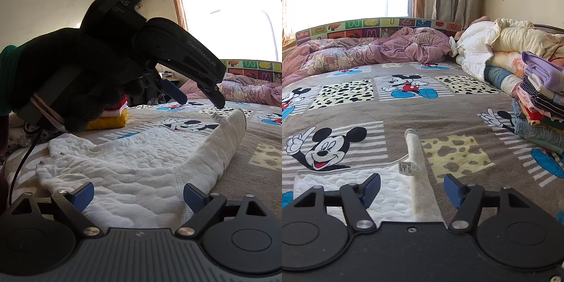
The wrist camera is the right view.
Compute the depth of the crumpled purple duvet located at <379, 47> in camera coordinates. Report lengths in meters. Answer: About 1.086 meters.
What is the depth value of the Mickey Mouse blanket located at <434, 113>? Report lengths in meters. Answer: About 0.487 meters.
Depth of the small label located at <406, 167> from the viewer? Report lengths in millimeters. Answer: About 211 millimeters.
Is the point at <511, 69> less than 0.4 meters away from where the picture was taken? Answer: Nope.
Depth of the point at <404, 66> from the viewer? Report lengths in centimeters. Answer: About 103.3 centimeters.
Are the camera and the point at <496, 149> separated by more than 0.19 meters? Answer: Yep.
